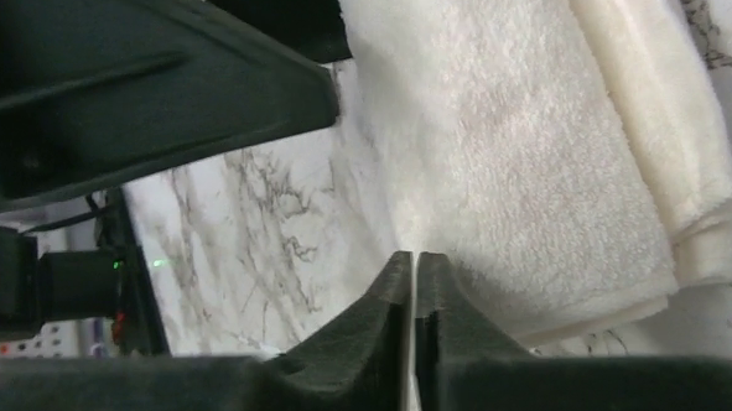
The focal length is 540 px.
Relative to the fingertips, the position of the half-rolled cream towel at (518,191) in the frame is higher.
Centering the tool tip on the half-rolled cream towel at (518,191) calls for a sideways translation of 0.026 m right.
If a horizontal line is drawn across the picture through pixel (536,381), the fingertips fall above it.
